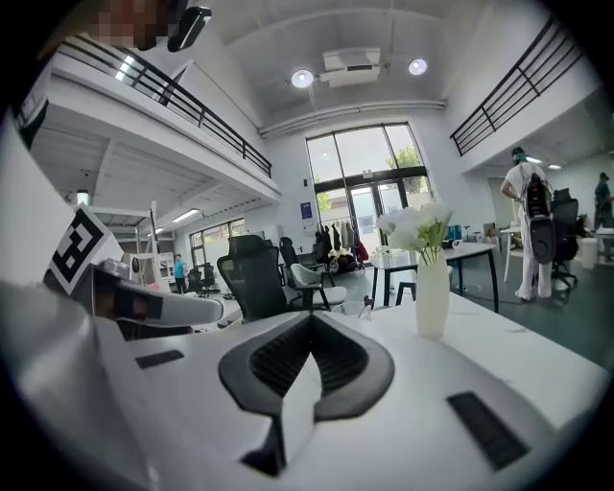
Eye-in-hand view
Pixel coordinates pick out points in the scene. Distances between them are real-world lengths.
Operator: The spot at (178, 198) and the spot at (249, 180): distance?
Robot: 1.91 m
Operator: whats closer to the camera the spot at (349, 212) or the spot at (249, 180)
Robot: the spot at (249, 180)
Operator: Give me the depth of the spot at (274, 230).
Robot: 3.91 m
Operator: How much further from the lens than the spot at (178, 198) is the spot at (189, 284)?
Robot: 1.42 m
